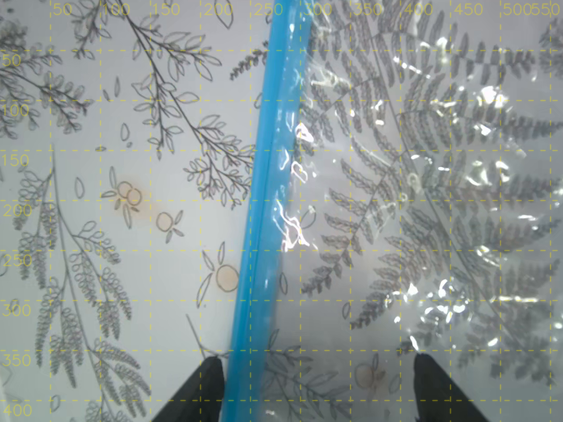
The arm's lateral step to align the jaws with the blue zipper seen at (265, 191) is 2 centimetres to the left.
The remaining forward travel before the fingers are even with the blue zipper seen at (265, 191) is 3 centimetres.
